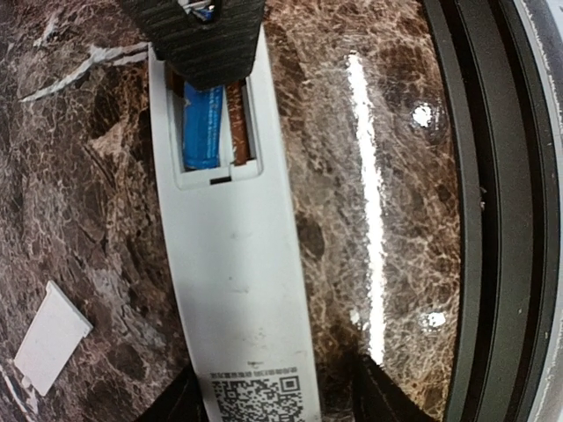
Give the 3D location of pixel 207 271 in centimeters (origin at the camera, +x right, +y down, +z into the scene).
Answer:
(-1.8, 1.5, 7.7)

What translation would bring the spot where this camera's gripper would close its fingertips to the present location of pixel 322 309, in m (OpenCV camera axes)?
(0.014, -0.021, 0.004)

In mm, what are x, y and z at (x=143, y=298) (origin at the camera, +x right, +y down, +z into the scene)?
(-47, 31, 98)

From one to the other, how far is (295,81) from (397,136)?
39 millimetres

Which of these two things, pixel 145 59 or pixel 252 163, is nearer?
pixel 252 163

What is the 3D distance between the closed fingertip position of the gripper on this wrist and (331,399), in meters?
0.03

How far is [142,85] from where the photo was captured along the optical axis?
9.7cm

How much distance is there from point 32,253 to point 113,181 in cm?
5.4

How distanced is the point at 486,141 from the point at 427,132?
2.7 centimetres

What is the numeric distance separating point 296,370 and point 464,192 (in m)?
0.08

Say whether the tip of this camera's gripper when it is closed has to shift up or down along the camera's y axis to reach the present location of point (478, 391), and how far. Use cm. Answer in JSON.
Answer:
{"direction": "down", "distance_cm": 2.4}

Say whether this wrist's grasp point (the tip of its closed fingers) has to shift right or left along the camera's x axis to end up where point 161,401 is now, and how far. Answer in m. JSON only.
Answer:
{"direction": "left", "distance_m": 0.031}

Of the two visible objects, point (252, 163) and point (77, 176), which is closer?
point (252, 163)

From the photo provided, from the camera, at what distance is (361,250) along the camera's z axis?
9.6cm

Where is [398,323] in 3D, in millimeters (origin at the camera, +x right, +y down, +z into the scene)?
(44, 39, 95)

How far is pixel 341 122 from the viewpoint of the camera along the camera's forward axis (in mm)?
95

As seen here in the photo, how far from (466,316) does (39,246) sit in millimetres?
174

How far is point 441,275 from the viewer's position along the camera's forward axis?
0.311 ft

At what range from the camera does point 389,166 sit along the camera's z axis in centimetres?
9.5

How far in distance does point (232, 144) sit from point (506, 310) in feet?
0.40

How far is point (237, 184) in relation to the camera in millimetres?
77

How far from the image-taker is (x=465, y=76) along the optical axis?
9.4cm

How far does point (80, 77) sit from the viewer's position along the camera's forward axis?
0.10 meters

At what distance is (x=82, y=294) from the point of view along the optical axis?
0.10 meters
